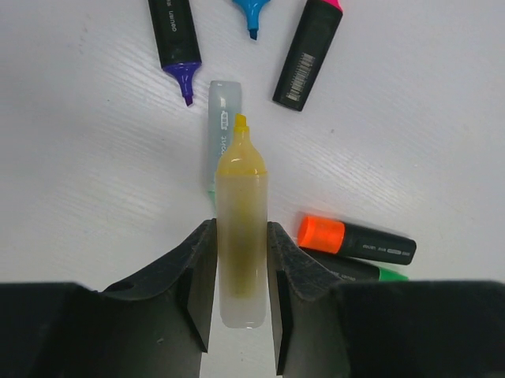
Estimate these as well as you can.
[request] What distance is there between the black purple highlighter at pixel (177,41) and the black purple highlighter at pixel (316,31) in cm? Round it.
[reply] 9 centimeters
